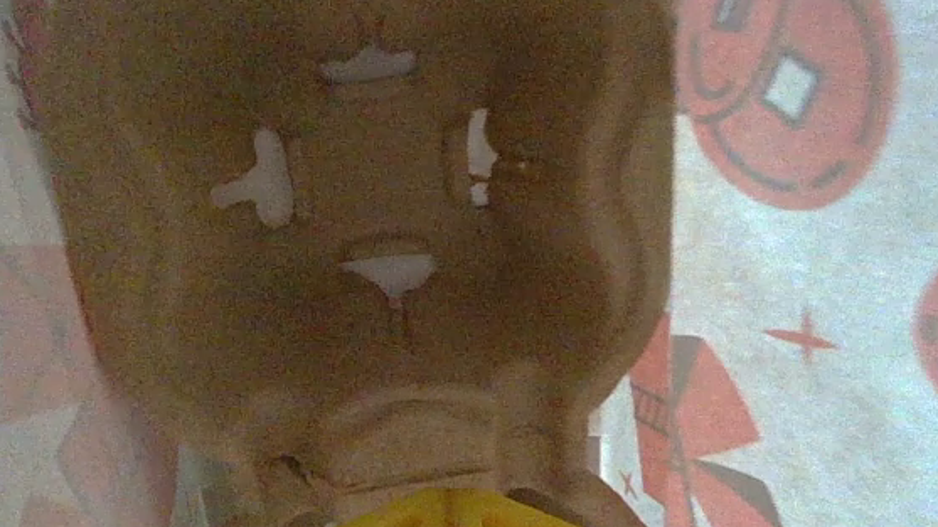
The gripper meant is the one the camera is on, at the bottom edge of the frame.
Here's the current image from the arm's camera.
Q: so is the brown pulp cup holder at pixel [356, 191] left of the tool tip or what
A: Yes.
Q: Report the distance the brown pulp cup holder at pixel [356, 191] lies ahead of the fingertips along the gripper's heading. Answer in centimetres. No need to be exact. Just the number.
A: 5
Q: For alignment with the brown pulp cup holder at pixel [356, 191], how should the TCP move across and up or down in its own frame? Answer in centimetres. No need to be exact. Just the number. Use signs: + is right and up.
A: -2, 3
